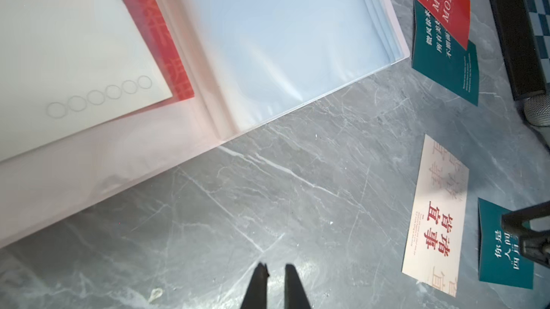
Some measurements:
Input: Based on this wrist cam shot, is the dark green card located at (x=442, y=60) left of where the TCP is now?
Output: No
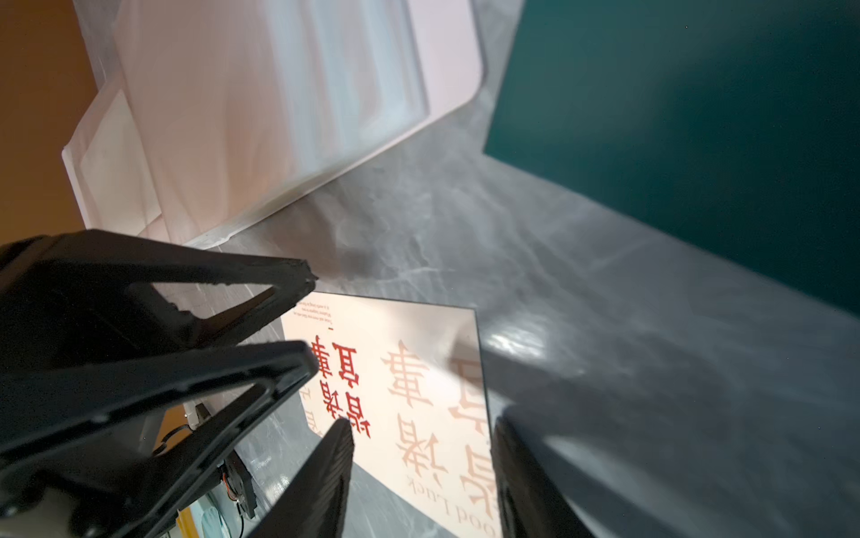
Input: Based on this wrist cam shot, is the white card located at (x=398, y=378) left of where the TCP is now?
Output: Yes
